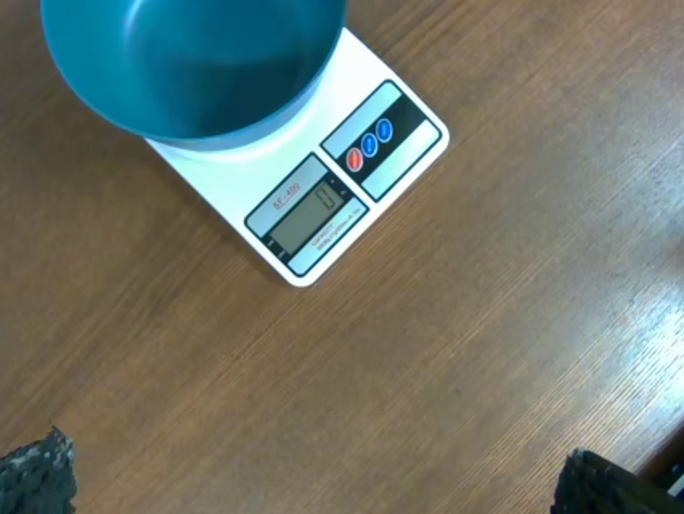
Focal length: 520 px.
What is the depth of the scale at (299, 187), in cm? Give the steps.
Physical size ≈ 15.3 cm
Edge pixels: (225, 218), (381, 62)
Size in the image = √((381 − 225)² + (218 − 62)²) = 221 px
Depth = focal length × physical size ÷ size in the image = 520 × 15.3 ÷ 221 = 36.0 cm
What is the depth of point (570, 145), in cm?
37.4
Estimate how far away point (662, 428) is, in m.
0.36
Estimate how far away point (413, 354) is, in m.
0.36
